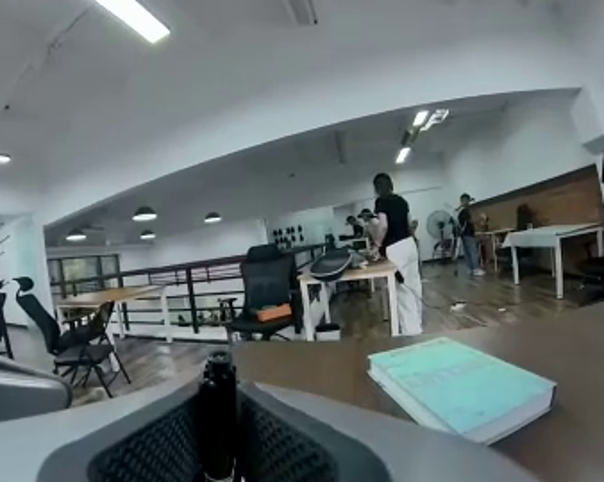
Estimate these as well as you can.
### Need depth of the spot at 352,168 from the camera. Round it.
About 530 cm.

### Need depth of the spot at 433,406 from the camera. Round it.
About 30 cm.

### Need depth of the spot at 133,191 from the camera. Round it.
About 318 cm.

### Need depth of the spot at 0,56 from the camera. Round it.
About 147 cm.

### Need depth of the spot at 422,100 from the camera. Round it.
About 246 cm.

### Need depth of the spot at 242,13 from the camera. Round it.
About 237 cm.

